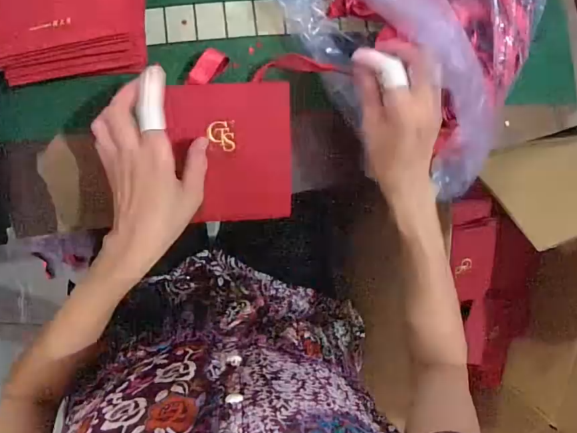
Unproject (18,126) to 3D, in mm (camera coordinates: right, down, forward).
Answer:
(-275, -89, 351)

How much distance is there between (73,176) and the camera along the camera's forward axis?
385 mm

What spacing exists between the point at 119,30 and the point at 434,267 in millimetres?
368

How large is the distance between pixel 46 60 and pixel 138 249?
0.635 feet

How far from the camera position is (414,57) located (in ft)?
1.069

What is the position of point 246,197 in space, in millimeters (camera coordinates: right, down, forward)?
(-42, -19, 411)

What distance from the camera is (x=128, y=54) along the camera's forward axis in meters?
0.336

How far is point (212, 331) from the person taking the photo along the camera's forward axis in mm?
377

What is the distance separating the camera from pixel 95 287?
32.8 cm

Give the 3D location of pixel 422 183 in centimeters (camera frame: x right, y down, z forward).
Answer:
(12.1, -2.6, 35.7)

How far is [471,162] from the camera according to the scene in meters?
0.426

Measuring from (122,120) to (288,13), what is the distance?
0.656ft

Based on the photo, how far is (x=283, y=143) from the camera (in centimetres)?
40.9

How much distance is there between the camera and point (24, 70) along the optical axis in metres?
0.308

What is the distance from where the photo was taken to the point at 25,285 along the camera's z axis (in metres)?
0.832
